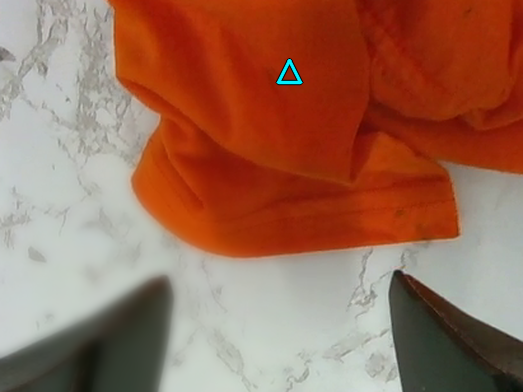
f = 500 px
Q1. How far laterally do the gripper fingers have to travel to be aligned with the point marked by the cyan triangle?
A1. 0.3 cm to the right.

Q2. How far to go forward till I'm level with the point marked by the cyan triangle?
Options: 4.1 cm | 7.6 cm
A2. 4.1 cm

